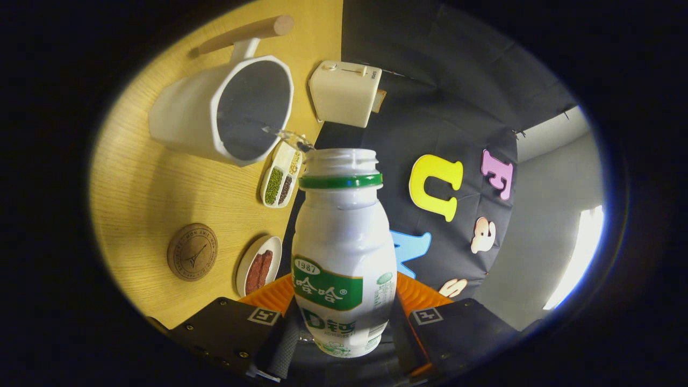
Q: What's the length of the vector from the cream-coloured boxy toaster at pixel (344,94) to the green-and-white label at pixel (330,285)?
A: 41.6 cm
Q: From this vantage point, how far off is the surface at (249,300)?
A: 7.8 cm
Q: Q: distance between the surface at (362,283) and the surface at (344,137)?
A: 74.9 cm
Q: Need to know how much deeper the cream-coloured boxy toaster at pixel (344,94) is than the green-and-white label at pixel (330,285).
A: 26.2 cm
